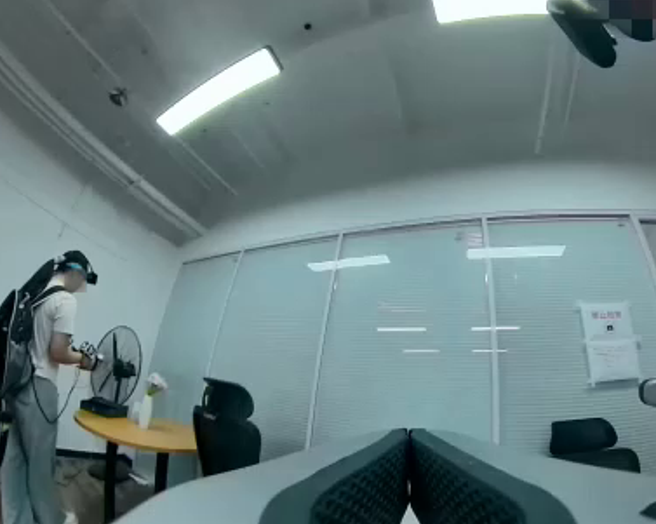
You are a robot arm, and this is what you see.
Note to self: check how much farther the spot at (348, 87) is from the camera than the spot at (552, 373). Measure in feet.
5
